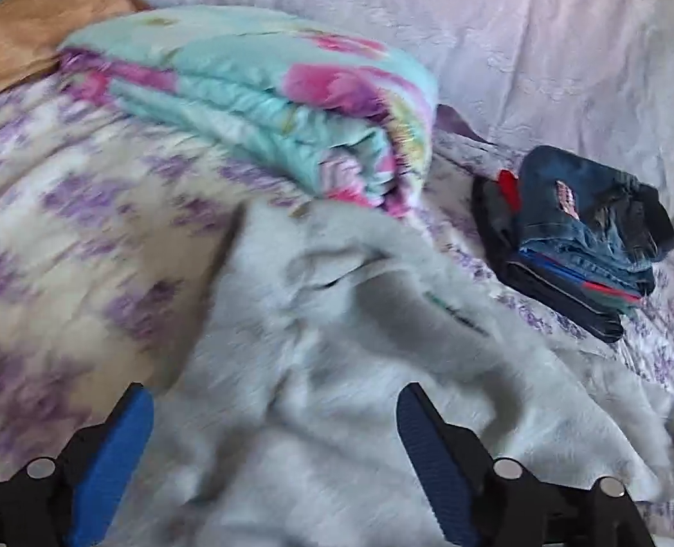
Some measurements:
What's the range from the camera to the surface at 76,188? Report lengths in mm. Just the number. 241
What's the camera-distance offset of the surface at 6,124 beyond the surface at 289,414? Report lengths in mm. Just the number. 85
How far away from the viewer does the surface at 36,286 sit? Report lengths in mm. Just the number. 174
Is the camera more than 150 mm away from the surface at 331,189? yep
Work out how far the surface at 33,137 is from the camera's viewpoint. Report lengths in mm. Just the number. 259
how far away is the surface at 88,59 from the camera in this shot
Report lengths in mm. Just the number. 338
